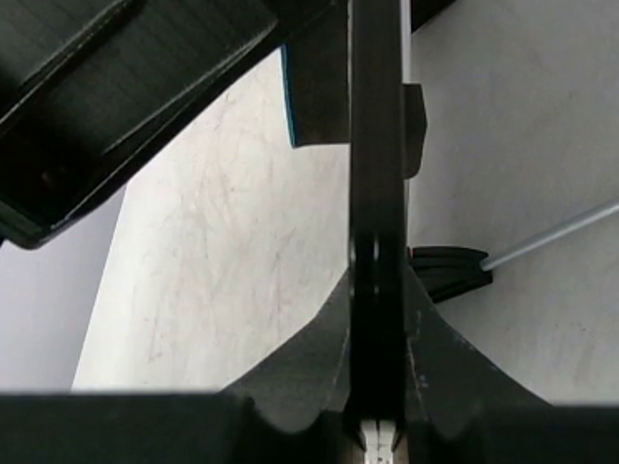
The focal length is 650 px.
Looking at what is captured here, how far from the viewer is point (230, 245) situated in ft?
1.602

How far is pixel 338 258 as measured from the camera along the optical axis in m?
0.355

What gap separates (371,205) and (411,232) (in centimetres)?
20.6

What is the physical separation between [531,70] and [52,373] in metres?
0.732

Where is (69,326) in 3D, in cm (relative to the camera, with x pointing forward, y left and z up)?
(82.7, 28.8, -11.4)

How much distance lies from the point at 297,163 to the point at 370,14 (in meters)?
0.318

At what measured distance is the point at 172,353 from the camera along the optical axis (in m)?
0.538

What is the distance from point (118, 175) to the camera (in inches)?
5.73

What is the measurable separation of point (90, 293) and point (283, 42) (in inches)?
29.64

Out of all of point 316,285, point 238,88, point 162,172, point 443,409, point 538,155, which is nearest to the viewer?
point 443,409

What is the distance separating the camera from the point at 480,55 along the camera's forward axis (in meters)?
0.288

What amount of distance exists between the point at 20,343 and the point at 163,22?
76.0cm

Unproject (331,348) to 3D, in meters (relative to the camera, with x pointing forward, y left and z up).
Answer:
(0.096, -0.003, -0.017)

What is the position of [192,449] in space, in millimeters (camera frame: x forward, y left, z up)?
(33, 6, -11)

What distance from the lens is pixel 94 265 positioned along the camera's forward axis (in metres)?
0.831

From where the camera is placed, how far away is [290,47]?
0.141m

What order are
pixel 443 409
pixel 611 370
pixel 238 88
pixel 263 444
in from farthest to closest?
1. pixel 238 88
2. pixel 611 370
3. pixel 443 409
4. pixel 263 444

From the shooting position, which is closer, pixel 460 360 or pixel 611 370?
pixel 460 360

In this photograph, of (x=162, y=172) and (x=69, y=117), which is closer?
(x=69, y=117)

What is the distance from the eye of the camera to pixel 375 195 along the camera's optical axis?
0.102 metres

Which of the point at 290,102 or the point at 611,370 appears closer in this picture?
the point at 290,102

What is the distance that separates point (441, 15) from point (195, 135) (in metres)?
0.346

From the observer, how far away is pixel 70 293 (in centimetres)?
82.2
